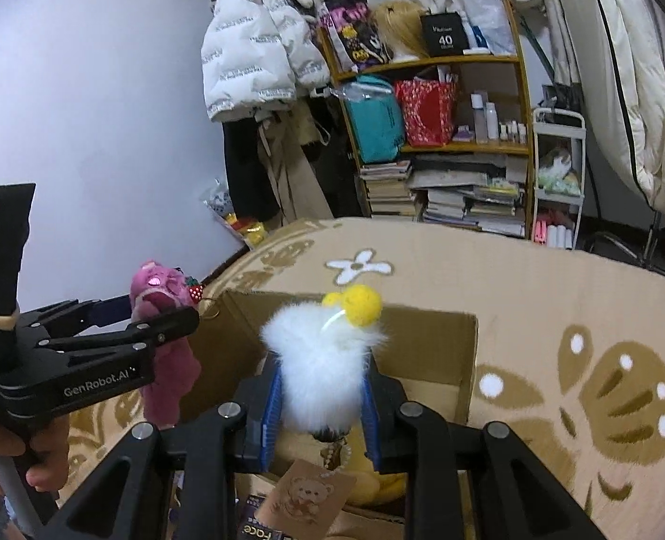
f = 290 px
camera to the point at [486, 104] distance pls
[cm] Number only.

81.7

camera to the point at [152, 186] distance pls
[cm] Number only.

100.4

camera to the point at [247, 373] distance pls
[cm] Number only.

32.4

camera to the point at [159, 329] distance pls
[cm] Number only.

14.8

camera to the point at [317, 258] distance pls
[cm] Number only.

50.9

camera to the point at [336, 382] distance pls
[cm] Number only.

10.6

